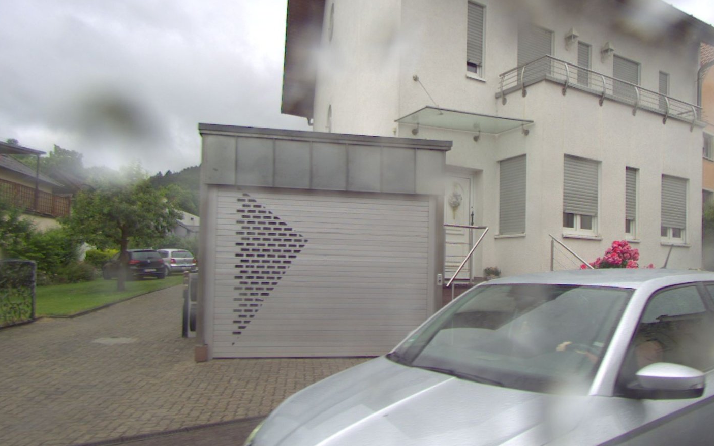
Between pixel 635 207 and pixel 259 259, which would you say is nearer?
pixel 259 259

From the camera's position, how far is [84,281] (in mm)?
17351

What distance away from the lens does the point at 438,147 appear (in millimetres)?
7707

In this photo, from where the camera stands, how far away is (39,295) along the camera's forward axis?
1241 centimetres

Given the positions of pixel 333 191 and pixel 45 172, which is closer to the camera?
pixel 333 191

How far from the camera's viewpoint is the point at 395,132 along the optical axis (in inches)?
348

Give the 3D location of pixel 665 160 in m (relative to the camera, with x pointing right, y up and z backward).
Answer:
(6.87, 1.33, -10.76)

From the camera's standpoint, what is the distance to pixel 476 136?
9.80 m

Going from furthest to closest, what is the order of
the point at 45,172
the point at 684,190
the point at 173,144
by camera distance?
the point at 45,172 > the point at 684,190 > the point at 173,144

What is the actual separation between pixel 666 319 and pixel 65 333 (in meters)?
8.55

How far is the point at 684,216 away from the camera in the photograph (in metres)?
11.0

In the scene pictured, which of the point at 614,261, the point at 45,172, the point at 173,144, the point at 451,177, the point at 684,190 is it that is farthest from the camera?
the point at 45,172

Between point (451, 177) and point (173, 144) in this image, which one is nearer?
point (173, 144)

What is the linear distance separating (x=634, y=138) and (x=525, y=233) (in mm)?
3482

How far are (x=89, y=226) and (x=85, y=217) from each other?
96 cm

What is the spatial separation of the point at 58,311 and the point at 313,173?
706cm

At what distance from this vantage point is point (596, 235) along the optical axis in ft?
31.4

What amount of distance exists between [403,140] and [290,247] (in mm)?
2289

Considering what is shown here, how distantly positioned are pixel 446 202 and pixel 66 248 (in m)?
19.8

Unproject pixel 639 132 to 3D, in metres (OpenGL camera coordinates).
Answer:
(5.98, 1.85, -10.31)

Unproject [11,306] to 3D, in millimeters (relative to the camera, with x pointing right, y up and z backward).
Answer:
(-6861, -1608, -10432)

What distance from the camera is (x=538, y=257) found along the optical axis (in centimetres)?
884

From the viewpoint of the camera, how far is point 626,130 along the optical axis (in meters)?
10.1
